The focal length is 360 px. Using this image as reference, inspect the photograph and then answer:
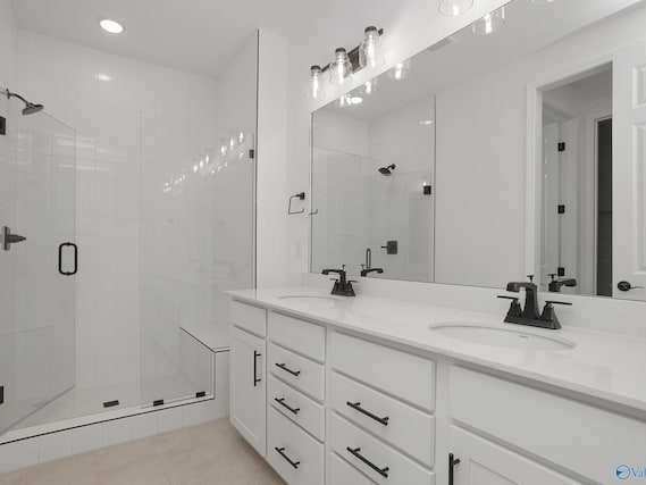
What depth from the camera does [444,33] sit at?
163cm

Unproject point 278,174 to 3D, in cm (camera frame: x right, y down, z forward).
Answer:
(-34, -51, 272)

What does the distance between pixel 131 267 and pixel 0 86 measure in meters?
1.51

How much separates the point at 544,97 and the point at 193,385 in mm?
2486

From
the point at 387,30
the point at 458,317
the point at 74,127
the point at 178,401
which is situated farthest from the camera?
the point at 74,127

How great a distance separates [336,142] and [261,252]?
0.96m

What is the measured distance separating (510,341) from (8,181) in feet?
8.84

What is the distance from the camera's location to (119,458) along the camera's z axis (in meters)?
1.93

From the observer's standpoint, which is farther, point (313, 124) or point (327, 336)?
point (313, 124)

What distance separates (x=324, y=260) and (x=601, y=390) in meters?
1.78

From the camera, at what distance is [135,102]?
3.03m

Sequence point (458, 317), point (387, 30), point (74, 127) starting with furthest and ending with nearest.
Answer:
point (74, 127) → point (387, 30) → point (458, 317)

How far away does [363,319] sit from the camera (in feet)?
4.20

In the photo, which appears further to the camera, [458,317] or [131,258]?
[131,258]

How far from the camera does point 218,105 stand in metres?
3.31

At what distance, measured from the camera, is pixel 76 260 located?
2.54 metres

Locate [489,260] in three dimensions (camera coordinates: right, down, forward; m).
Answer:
(0.65, 0.07, 1.45)

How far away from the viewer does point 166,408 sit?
225 centimetres

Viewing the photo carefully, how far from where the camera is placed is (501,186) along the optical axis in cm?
142

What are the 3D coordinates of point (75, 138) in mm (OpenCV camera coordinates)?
(-1926, -812, 2745)

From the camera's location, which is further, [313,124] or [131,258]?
[131,258]

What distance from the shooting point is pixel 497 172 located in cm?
144

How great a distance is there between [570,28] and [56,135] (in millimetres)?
3061
